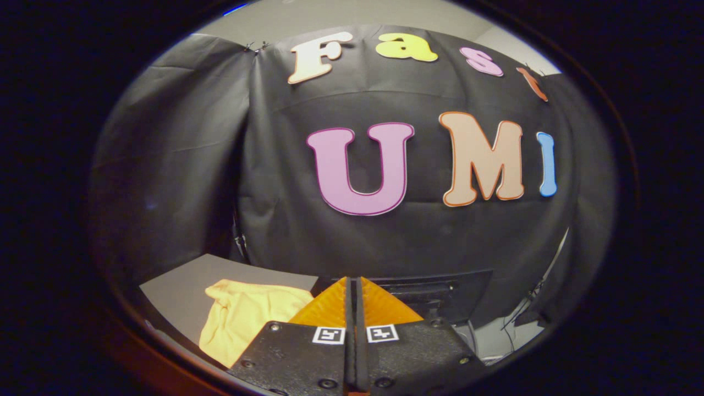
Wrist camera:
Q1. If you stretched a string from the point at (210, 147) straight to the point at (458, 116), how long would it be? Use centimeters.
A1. 74.6 centimeters.

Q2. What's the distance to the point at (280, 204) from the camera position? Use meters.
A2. 0.569 meters.

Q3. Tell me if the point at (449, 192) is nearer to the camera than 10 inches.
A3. No.

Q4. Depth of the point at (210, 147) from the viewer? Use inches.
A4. 15.9 inches.

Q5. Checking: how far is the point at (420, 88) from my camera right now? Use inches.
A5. 15.2 inches.

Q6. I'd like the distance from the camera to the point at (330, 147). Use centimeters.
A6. 48.0 centimeters.

